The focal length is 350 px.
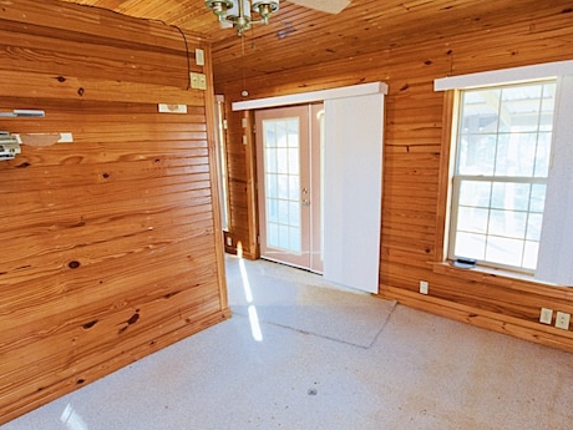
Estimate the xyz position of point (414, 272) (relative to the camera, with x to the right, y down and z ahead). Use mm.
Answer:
(1166, 526, 3172)

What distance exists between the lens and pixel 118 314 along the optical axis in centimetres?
239

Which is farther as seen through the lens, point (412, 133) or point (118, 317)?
point (412, 133)

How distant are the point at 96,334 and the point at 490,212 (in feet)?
9.92

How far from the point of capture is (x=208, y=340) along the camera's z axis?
273 centimetres

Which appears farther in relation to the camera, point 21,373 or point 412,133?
point 412,133

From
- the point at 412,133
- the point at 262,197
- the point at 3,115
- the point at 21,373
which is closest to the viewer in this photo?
the point at 3,115

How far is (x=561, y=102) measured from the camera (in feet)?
7.35

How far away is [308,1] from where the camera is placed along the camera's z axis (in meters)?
1.72

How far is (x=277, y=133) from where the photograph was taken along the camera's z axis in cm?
419

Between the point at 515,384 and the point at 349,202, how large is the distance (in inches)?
76.5

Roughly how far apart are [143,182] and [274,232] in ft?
7.51

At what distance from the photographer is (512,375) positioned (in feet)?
7.30

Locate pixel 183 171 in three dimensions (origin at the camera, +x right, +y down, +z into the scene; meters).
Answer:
(-0.78, -0.33, 2.65)

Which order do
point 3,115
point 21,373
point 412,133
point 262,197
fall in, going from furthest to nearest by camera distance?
point 262,197, point 412,133, point 21,373, point 3,115

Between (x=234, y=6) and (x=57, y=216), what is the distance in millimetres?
1536

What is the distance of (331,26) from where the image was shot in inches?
102

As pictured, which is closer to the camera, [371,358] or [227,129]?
[371,358]

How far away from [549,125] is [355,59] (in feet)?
5.45

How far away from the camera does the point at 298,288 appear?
146 inches

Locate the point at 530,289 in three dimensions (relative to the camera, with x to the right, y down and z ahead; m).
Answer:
(1.80, 0.55, 2.56)

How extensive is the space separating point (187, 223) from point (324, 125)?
1.71m

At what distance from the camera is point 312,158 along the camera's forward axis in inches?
153
